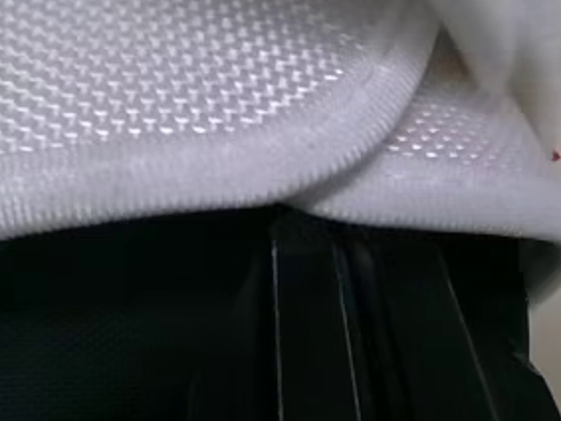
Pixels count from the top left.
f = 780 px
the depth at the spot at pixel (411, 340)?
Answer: 2.5 in
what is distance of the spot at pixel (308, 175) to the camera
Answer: 2.7 in
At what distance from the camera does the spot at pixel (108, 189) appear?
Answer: 2.4 in
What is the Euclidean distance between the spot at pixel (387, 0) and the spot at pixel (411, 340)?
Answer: 1.3 in
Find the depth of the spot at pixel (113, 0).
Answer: 2.8 in
